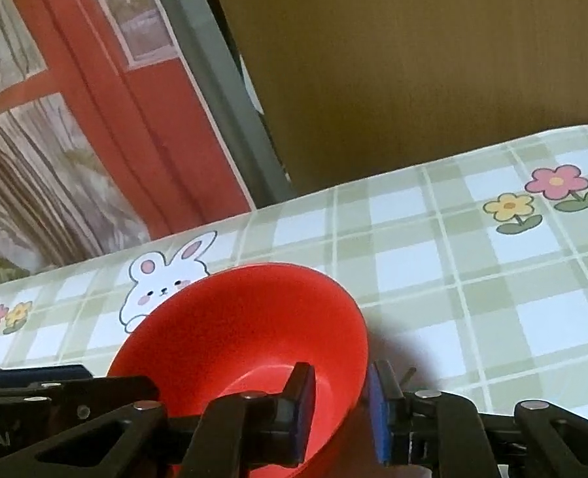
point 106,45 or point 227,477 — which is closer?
point 227,477

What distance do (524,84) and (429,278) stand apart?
0.623ft

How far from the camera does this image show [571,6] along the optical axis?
285 mm

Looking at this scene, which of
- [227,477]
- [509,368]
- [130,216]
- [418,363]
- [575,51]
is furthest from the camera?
[130,216]

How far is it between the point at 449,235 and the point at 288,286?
12.3 cm

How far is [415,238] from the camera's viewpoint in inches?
11.36

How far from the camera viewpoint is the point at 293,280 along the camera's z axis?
0.665 ft

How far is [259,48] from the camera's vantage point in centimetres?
34.9

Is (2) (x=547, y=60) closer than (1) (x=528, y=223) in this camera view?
No

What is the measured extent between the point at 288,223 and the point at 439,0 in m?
0.193

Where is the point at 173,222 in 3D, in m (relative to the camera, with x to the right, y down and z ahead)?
(-0.108, -0.015, 0.435)

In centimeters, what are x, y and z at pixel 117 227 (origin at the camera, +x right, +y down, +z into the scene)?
(-16.9, -1.2, 45.0)

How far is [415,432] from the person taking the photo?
91 mm

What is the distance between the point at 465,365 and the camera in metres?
0.211

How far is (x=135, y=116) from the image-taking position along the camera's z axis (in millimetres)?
367

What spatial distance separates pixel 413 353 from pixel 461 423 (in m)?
0.150

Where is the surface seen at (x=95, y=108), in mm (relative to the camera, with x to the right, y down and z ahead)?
(-161, -104, 364)

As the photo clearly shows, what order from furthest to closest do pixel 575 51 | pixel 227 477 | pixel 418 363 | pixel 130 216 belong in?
pixel 130 216, pixel 575 51, pixel 418 363, pixel 227 477

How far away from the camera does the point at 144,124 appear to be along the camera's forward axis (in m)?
0.371

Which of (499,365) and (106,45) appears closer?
(499,365)

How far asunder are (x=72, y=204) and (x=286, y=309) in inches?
12.38

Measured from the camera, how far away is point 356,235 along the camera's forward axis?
1.021 ft

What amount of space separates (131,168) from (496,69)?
0.302 m
